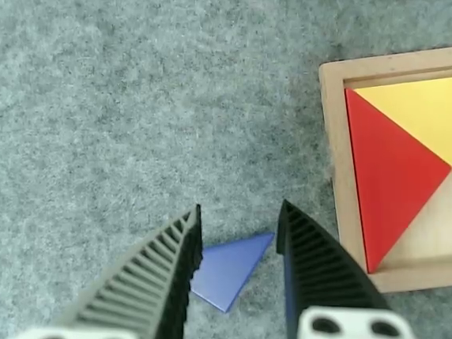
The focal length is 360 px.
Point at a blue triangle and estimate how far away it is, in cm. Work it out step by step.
Position in the image: (228, 269)
Opposite edges: (207, 246), (250, 274)
Size in the image = sqrt((250 - 207)^2 + (274 - 246)^2) = 51 px
True size ≈ 2.5 cm
Depth = focal length * true size / size in the image = 360 * 2.5 / 51 = 17.6 cm
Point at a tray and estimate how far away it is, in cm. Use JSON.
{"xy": [335, 157], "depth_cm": 18.1}
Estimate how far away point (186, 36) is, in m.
0.183
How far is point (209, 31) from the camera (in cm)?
18.2
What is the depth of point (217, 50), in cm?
18.2
